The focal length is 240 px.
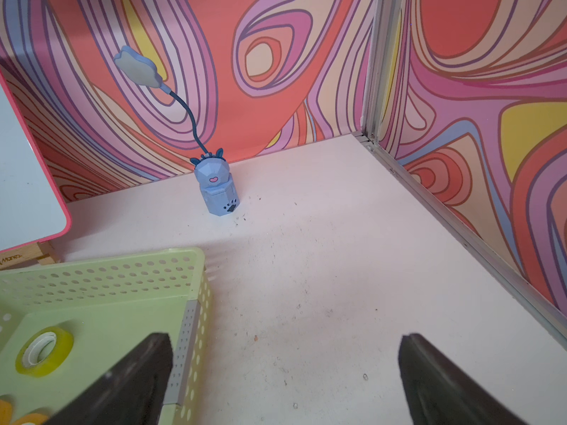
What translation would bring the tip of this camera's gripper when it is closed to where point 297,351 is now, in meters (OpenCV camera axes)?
(0.013, 0.103, 0.185)

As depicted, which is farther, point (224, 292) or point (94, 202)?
point (94, 202)

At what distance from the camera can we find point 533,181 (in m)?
0.309

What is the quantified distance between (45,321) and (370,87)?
0.731 m

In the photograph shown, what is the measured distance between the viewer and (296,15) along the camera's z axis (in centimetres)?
47.9

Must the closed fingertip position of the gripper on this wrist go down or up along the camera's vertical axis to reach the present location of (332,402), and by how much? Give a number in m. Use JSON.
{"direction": "down", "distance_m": 0.133}

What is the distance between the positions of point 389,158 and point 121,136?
1.979 feet

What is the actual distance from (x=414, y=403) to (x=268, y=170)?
1.628 ft

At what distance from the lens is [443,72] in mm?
404

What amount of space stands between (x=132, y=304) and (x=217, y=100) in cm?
40.5

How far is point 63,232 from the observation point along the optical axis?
38.8cm

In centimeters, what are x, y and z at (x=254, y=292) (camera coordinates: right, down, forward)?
(-4.0, 10.6, 33.9)

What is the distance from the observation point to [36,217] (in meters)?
0.371

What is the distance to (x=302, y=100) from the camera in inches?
22.72

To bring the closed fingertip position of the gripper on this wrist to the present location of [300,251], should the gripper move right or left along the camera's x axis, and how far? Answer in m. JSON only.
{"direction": "right", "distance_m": 0.024}

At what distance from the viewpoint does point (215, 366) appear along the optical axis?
27.8cm

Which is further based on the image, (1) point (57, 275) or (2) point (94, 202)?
(2) point (94, 202)

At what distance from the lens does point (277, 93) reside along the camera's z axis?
553 mm

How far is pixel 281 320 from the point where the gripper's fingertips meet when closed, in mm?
227

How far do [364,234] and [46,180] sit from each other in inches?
19.72

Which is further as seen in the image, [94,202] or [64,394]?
[94,202]

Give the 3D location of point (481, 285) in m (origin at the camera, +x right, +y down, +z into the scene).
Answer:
(0.267, 0.092, 0.312)

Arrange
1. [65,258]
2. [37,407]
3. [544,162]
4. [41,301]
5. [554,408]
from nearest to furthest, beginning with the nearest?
[554,408]
[37,407]
[544,162]
[41,301]
[65,258]

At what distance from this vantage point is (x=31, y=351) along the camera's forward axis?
1.001ft

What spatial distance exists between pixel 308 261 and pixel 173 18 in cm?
47.1

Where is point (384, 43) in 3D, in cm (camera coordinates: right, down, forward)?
(22.5, -35.0, 51.9)

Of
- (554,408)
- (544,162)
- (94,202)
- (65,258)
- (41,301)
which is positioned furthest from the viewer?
(94,202)
